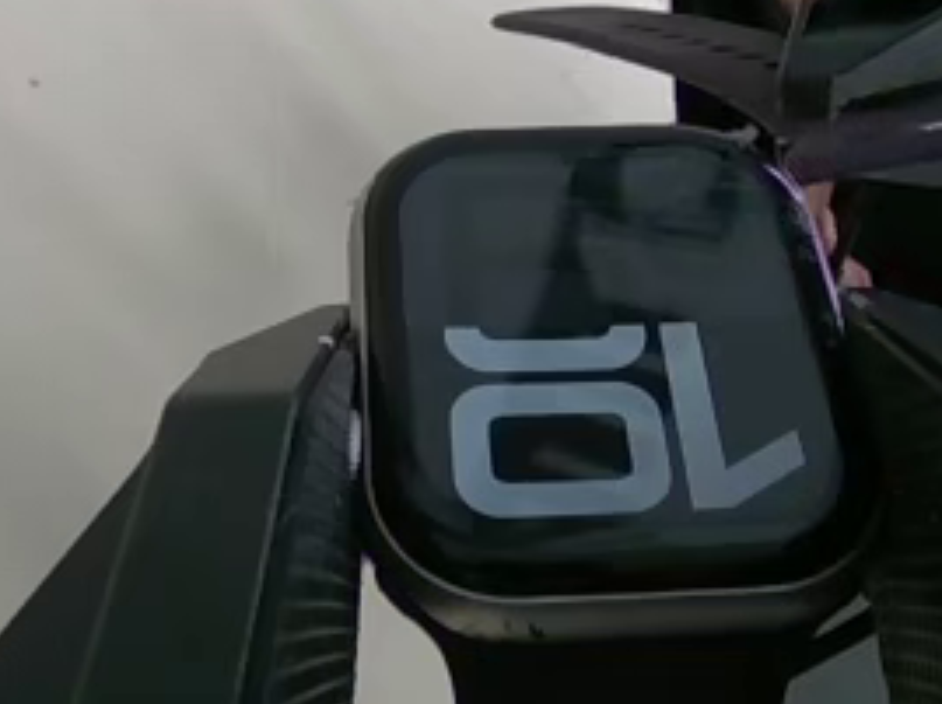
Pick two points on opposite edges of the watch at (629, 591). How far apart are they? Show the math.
Physical size ≈ 2.9 cm
Opposite edges: (393, 600), (855, 583)
Size in the image = √((855 − 393)² + (600 − 583)²) = 462 px
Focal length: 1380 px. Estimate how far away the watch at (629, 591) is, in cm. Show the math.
Depth = focal length × physical size / size in the image = 1380 × 2.9 / 462 = 8.7 cm
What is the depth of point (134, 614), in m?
0.07
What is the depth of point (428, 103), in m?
0.32
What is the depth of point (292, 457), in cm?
8.0
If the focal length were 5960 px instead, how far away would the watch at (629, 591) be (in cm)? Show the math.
Depth = focal length × physical size / size in the image = 5960 × 2.9 / 462 = 37.4 cm
